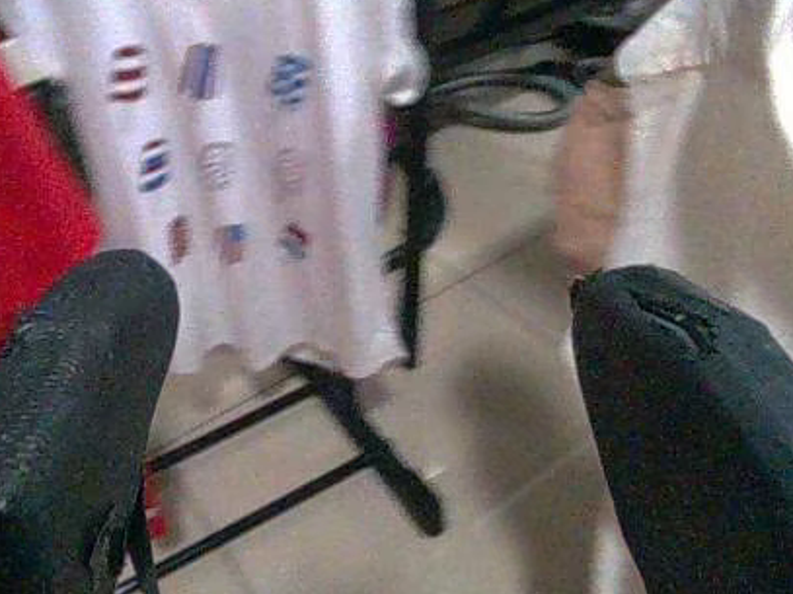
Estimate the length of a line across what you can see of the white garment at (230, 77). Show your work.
Actual span ≈ 33.1 cm
Opposite edges: (71, 85), (423, 68)
Span in the image = sqrt((423 - 71)^2 + (85 - 68)^2) = 352 px
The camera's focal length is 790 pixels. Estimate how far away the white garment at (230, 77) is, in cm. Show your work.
Depth = focal length * actual span / span in the image = 790 * 33.1 / 352 = 74.3 cm
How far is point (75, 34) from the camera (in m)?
0.721
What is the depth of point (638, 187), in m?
0.426
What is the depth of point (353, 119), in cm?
71.1
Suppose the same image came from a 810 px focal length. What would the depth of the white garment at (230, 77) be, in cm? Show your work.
Depth = focal length * actual span / span in the image = 810 * 33.1 / 352 = 76.2 cm
